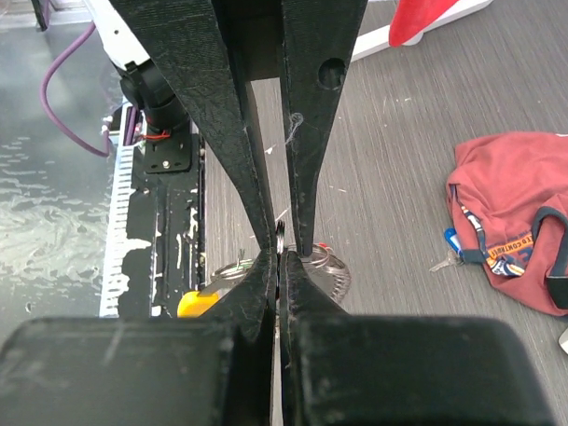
From where this photo was taken, how far away is the red cloth at pixel (522, 219)?
47.1 cm

From where this photo was taken, how far away is the blue-headed key at pixel (453, 243)?
48.8 cm

From where this photo was taken, how far away is the point at (362, 117)?
58.3 cm

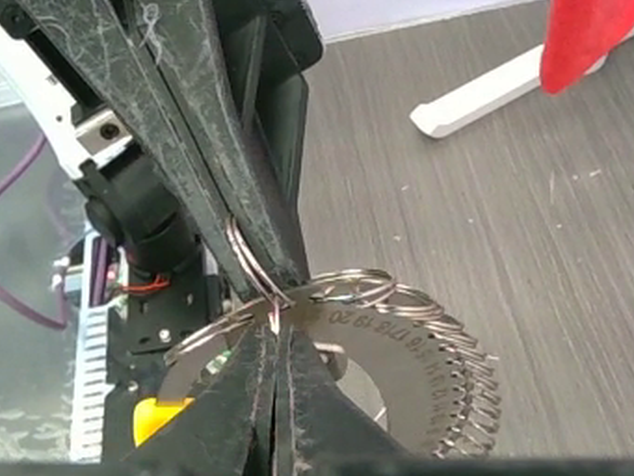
From where this photo was taken, how far away is the point at (352, 157)?
70.1 cm

From where this photo was taken, how far away is the point at (192, 426)?
9.1 cm

From where this photo was taken, how far away is the point at (521, 179)?
65.7 cm

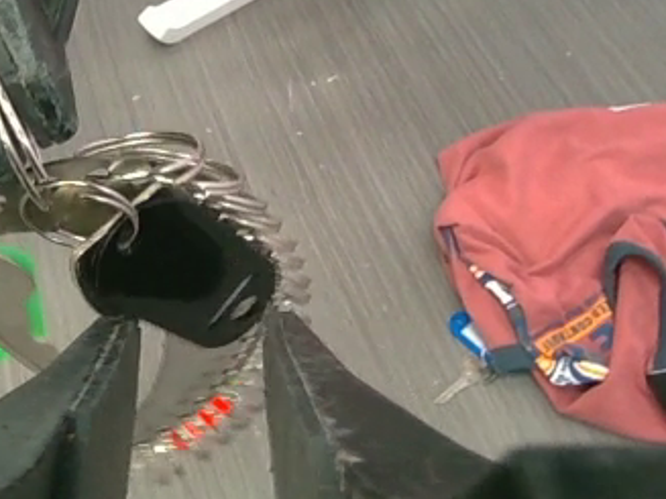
From where this photo was taken, how far away is the blue-headed key at pixel (467, 333)?
56.6 cm

From where this photo was taken, how far away is the point at (430, 19)?
73.1 cm

From where this photo was taken, how far away is the point at (624, 418)?
53.4 cm

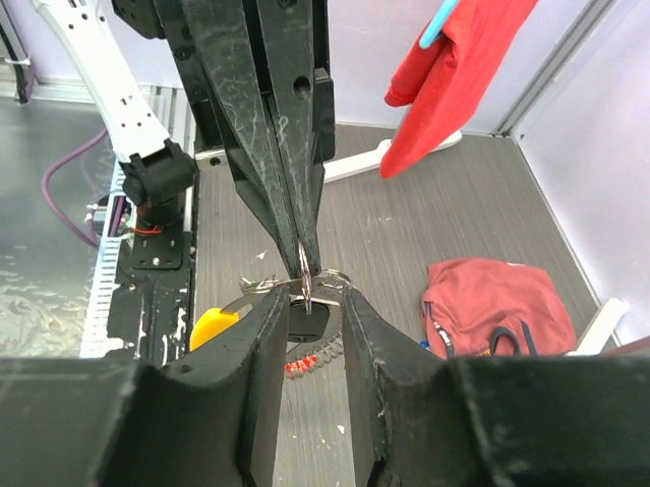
From where this photo was taken, how far away is the point at (315, 115)?
19.7 cm

From where this photo was taken, how far away is the black-headed key at pixel (310, 323)?
18.3 cm

From where this photo was taken, how far away is the point at (589, 44)?
76.7 cm

